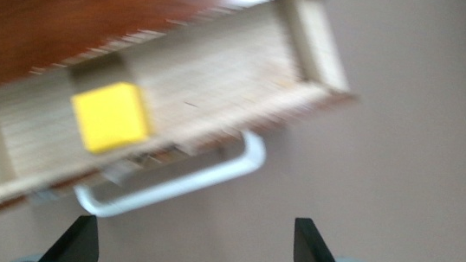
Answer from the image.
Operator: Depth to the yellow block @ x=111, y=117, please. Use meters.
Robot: The yellow block @ x=111, y=117 lies at roughly 0.274 m from the camera.
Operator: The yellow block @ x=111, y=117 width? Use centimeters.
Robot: For the yellow block @ x=111, y=117, the width is 5.9 cm.
